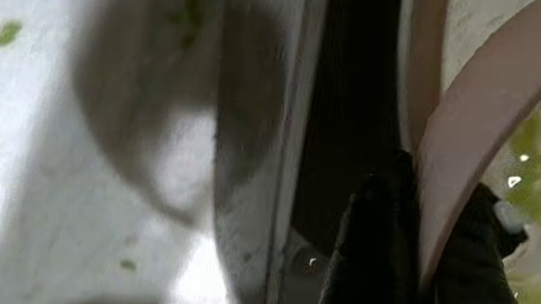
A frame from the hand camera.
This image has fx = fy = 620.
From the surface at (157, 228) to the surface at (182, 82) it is 85 millimetres.
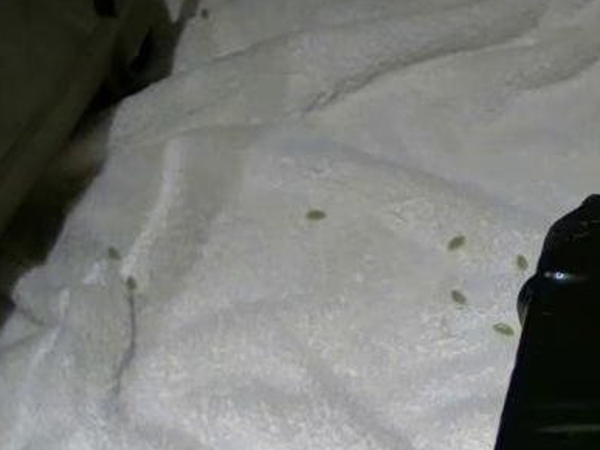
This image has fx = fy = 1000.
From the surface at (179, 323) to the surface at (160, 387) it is 30 millimetres.
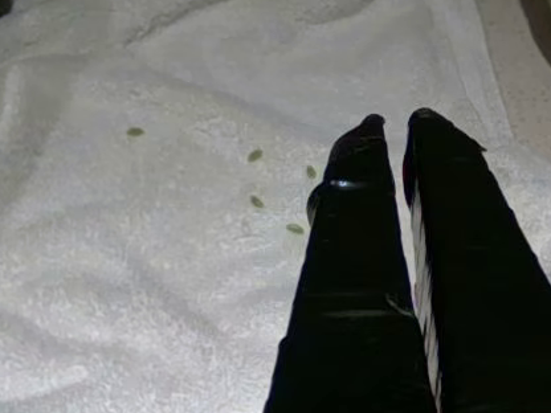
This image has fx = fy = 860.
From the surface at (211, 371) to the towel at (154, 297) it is 44 millimetres.
